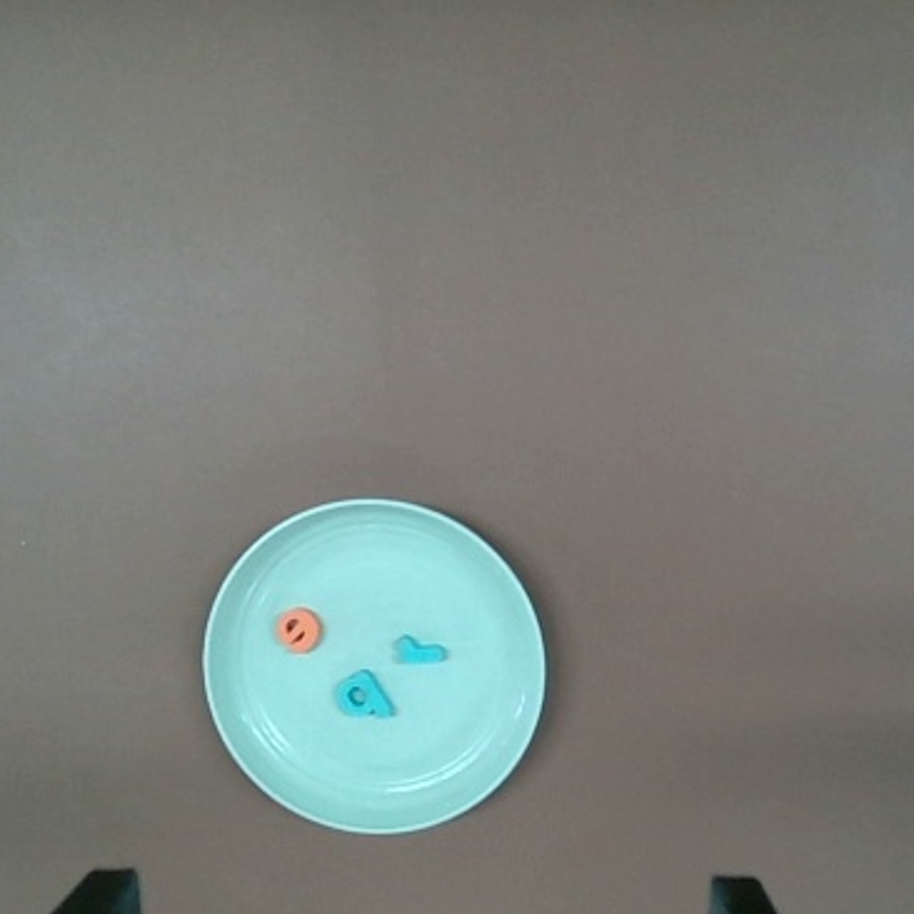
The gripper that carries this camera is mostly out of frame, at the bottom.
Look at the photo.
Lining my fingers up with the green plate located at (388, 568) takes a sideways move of 5.0 cm left.
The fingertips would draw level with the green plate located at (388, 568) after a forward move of 40.9 cm.
